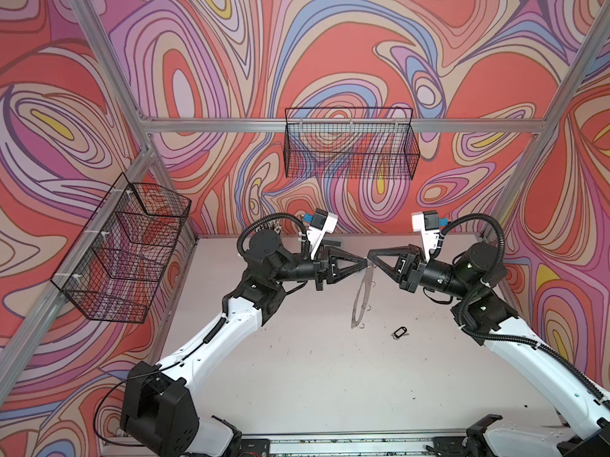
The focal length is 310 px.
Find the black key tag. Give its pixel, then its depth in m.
(398, 333), 0.963 m
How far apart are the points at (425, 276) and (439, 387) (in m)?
0.435
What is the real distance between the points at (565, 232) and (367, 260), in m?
0.647
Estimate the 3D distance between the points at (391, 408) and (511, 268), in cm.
70.4
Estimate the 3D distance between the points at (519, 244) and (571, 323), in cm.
33.5
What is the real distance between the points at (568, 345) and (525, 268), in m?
0.288
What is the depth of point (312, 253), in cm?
58.9
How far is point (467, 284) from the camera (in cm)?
54.4
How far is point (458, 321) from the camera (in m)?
0.554
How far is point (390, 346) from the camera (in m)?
0.949
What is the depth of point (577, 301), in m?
0.828
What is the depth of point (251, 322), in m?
0.546
